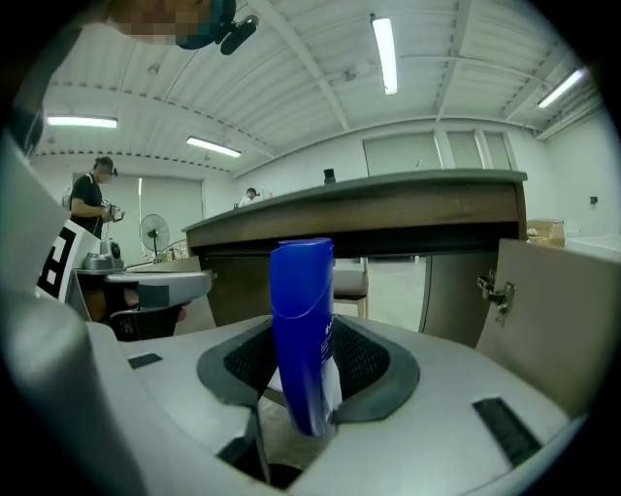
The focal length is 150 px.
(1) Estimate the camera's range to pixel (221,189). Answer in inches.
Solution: I'd say 153.7 in.
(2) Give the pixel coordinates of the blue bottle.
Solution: (304,329)
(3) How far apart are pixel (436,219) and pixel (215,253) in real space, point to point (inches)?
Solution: Just about 19.0 in.
